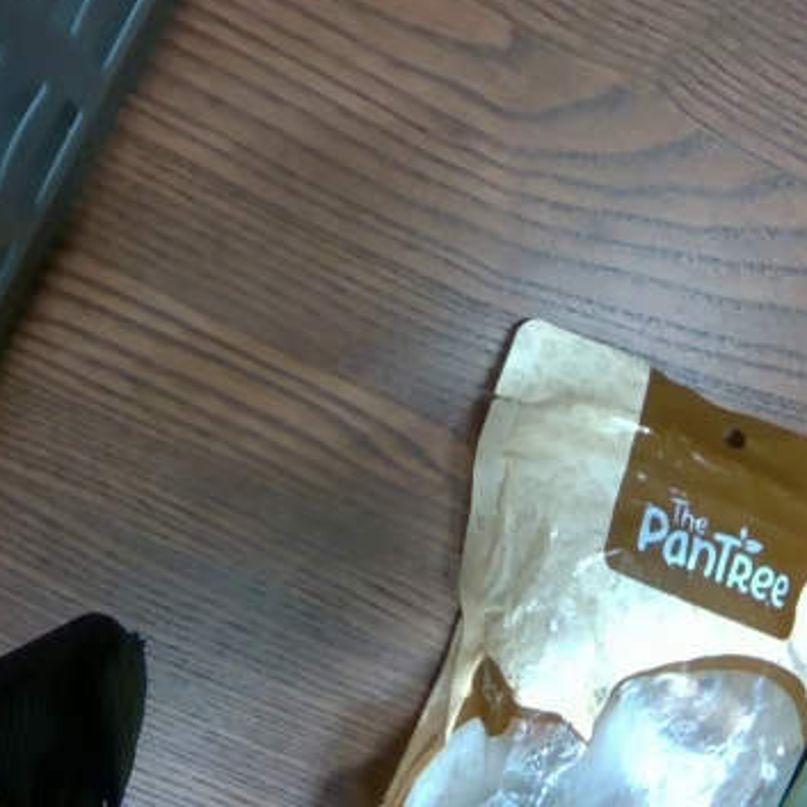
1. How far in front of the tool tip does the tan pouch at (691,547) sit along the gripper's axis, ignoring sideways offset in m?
0.104 metres
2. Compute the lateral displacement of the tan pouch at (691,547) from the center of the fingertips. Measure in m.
Right by 0.060 metres
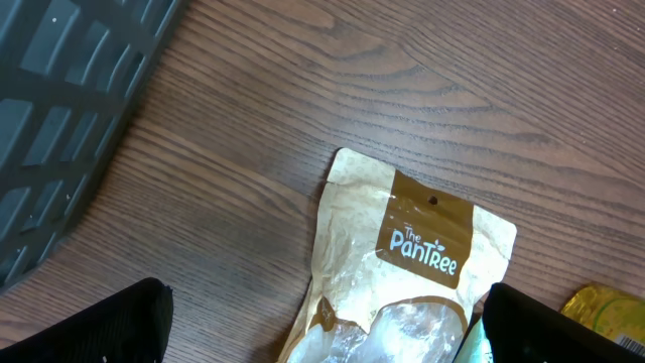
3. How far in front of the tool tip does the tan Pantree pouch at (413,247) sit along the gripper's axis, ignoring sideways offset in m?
0.103 metres
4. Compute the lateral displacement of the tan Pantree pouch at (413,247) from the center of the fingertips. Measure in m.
Right by 0.060 metres
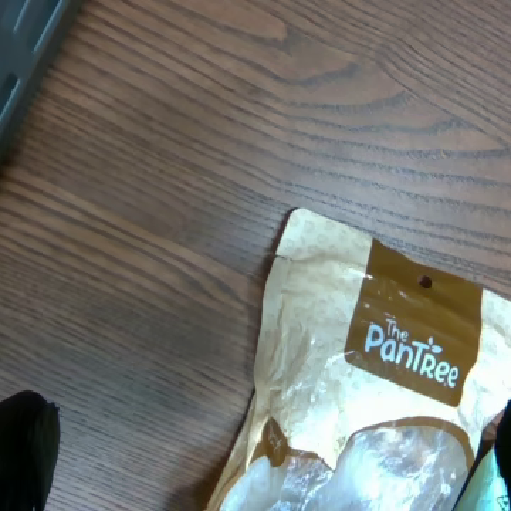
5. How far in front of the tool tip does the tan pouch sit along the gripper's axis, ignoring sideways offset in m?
0.104 metres
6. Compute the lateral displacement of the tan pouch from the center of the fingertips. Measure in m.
Right by 0.060 metres
